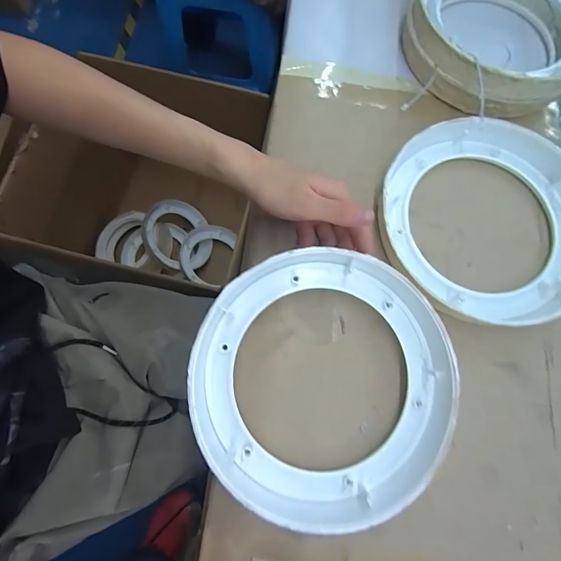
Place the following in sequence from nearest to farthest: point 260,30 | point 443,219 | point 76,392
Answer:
point 443,219
point 76,392
point 260,30

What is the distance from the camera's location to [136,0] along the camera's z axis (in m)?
1.412

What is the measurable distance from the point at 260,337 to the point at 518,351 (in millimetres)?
251

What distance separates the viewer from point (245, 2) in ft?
2.682

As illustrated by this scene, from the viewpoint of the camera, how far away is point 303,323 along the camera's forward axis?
341 millimetres

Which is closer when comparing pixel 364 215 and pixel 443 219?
pixel 364 215

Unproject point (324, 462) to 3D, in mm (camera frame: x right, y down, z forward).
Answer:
(38, 155, 313)

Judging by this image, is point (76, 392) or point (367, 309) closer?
point (367, 309)

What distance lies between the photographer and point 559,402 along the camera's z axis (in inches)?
13.13

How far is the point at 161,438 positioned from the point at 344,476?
0.238 metres

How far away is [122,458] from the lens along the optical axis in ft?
1.244

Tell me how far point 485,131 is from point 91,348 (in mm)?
500

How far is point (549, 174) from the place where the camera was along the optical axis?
1.217 feet

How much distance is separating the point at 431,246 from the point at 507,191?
0.357 feet

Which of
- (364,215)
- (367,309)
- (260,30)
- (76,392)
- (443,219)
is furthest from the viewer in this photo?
(260,30)

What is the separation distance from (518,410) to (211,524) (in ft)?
0.961

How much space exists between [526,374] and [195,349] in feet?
1.021

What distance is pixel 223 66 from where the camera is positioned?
1497 millimetres

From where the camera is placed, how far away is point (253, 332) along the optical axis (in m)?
0.336

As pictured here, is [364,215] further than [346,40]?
No

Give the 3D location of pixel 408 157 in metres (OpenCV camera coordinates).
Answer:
(0.136, -0.131, 0.360)

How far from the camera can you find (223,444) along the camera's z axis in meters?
0.301

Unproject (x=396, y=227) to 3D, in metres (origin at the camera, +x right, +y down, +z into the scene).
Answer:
(0.120, -0.056, 0.355)
